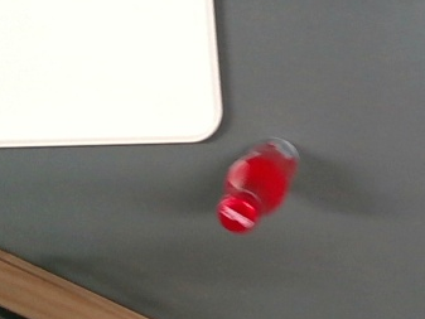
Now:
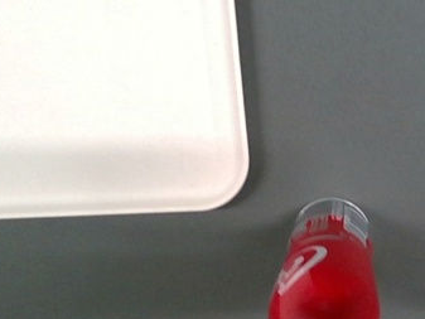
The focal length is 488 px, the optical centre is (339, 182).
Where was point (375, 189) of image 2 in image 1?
[301, 132]
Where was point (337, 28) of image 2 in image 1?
[276, 31]
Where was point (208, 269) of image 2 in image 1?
[196, 182]
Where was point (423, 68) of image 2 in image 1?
[329, 56]
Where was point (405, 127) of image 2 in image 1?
[319, 93]
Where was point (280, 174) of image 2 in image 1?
[241, 121]
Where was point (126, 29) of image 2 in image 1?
[148, 30]
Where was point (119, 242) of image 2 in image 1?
[139, 164]
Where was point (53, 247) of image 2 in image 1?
[98, 167]
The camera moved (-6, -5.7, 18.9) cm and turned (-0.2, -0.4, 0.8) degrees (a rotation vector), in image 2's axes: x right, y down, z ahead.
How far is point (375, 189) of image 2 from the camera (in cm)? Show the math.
Match in image 1: (301, 132)
Lens distortion: small
With the camera's turn undone = (301, 132) rotated by (0.2, 0.4, -0.8) degrees = (304, 131)
Parallax in x = 304 - 375 = -71 px
Pixels from centre = 304 - 339 = -35 px
Depth = (focal length * move right - pixels from centre * move ahead) / parallax = (488 * (-6) - (-35) * 18.9) / (-71) = (-2928 - (-661.5)) / (-71) = -2266.5 / (-71) = 31.9 cm
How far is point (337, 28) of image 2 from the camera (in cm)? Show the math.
Match in image 1: (276, 31)
Lens distortion: small
With the camera's turn undone = (276, 31) rotated by (0.2, 0.4, -0.8) degrees = (277, 30)
Parallax in x = 277 - 337 = -60 px
Pixels from centre = 277 - 339 = -62 px
Depth = (focal length * move right - pixels from centre * move ahead) / parallax = (488 * (-6) - (-62) * 18.9) / (-60) = (-2928 - (-1171.8)) / (-60) = -1756.2 / (-60) = 29.3 cm
